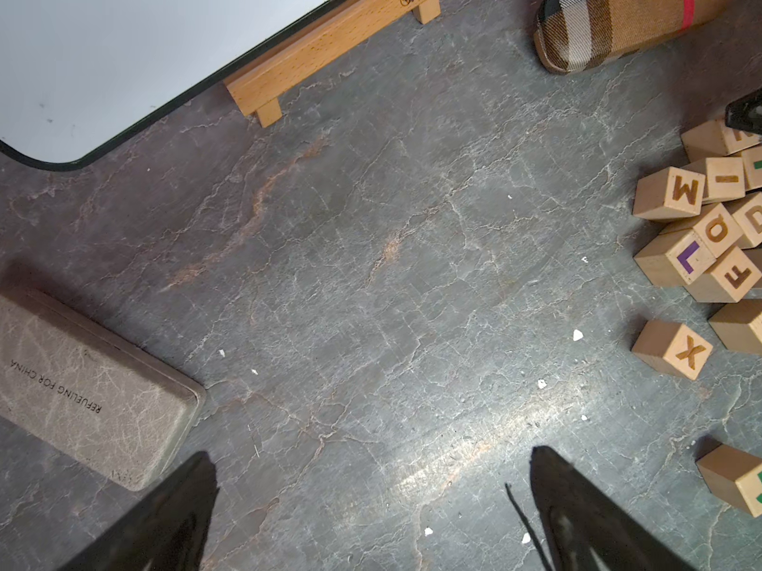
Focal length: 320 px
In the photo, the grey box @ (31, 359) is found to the left of the gripper.
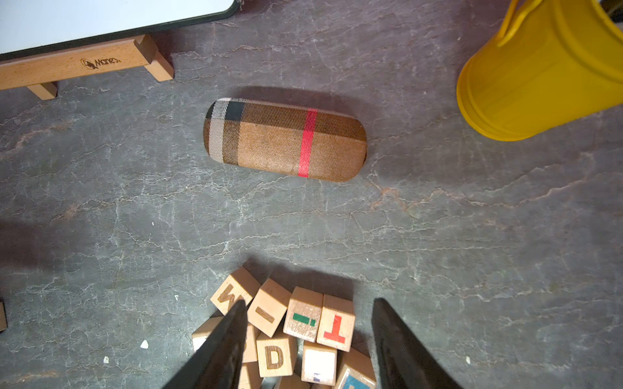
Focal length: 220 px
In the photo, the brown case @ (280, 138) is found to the left of the gripper.
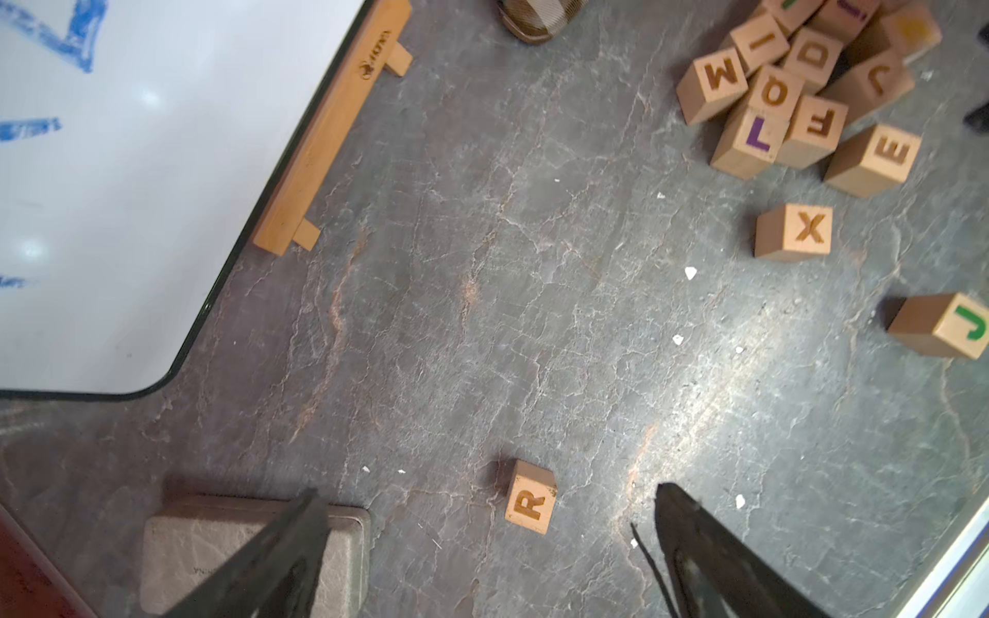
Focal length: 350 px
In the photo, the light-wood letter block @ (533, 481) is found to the right of the gripper.
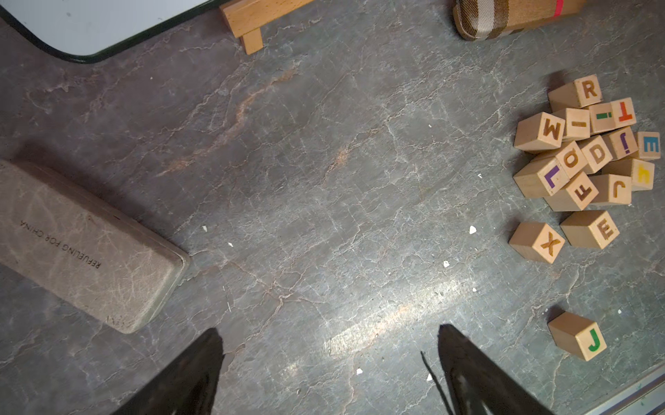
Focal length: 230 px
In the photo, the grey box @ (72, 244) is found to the left of the gripper.
